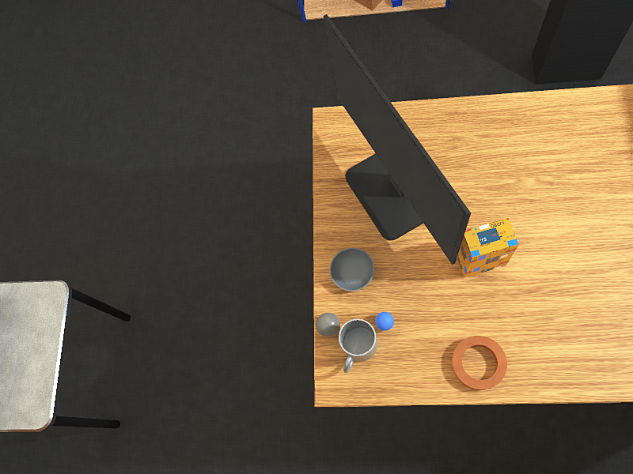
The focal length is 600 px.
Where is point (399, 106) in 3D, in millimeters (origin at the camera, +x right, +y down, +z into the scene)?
(217, -340, 1561)

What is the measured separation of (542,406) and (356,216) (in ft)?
3.284

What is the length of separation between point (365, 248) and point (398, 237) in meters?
0.084

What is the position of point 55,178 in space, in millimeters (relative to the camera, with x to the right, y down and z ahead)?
(-1075, -240, 2477)

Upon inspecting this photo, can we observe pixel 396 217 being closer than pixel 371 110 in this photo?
No

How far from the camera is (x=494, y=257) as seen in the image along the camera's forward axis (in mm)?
1294

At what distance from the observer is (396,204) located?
146.5 centimetres

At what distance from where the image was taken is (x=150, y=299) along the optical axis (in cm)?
225.4

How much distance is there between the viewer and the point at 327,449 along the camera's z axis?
2.004m

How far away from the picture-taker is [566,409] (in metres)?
1.948

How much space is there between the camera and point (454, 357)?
131.9cm

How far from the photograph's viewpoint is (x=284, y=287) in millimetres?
2202

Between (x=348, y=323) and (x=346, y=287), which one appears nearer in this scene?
(x=348, y=323)

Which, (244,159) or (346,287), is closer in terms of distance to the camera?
(346,287)

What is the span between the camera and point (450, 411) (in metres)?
1.991

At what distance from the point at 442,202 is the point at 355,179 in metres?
0.413

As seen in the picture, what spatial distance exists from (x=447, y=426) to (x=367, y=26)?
1.615 meters
